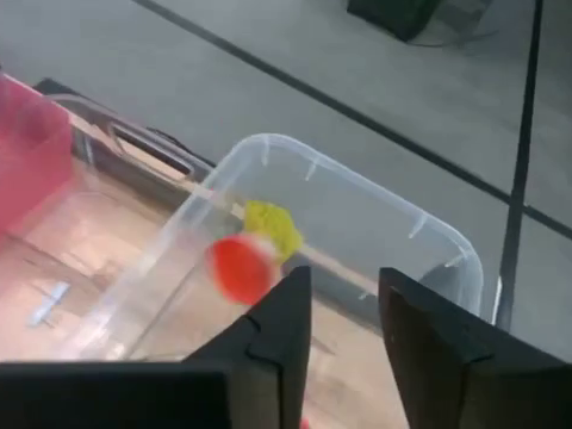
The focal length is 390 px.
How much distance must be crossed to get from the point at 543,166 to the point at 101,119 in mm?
2449

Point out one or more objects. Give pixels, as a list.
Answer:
- yellow-green brush (269, 223)

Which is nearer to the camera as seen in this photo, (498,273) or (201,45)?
(498,273)

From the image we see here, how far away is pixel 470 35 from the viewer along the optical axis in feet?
9.335

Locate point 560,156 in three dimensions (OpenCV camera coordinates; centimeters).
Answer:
(166.3, -35.0, 223.5)

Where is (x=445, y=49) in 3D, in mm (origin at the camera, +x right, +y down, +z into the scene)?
(1108, -1147, 2630)

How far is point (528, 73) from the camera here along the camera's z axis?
274.4 centimetres

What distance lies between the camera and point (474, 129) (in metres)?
2.185

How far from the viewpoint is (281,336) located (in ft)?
0.219

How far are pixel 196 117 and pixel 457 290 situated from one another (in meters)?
1.702

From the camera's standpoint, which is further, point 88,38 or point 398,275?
point 88,38

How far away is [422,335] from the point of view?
0.073m

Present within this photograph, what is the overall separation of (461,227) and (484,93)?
1.187 metres

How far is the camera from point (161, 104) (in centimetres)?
179.5

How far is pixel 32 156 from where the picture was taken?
322mm

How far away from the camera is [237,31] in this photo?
7.240 ft

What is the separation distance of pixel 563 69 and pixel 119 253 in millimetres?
3643

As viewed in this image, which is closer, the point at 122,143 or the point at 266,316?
the point at 266,316
